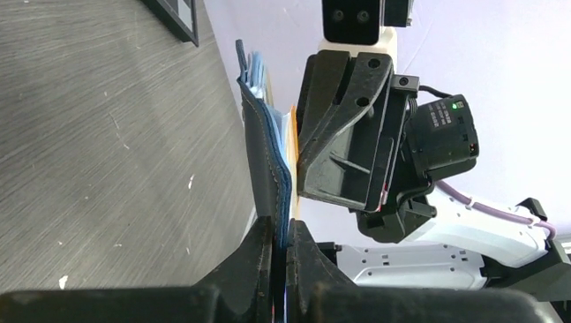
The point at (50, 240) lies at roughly 25.6 centimetres from the camera.
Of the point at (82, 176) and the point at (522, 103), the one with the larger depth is the point at (522, 103).
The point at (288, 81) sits 72.9 centimetres from the camera.
